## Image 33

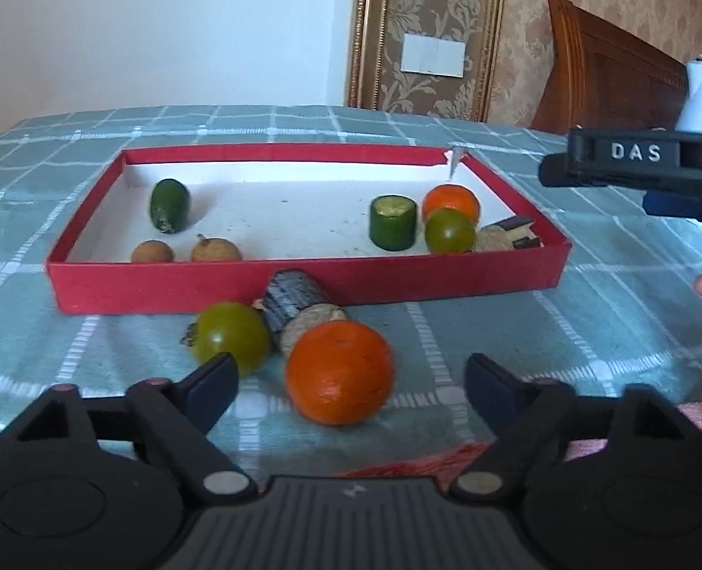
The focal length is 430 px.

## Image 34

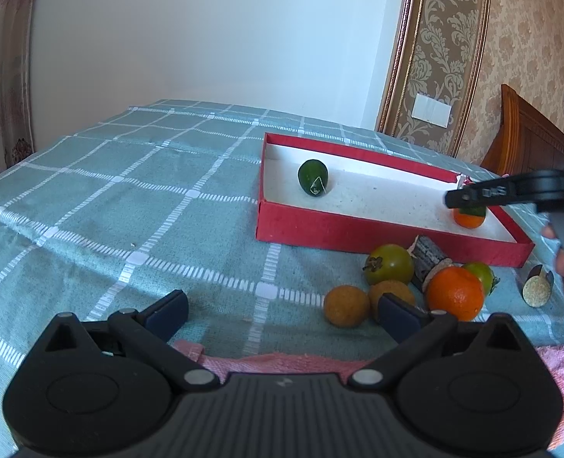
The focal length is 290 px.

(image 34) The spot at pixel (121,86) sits 710 mm from the camera.
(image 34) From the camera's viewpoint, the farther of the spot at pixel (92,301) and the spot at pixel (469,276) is the spot at pixel (469,276).
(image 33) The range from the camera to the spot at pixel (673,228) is 399 mm.
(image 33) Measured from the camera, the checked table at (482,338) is 223 mm away.
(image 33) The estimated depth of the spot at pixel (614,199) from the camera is 450 mm.
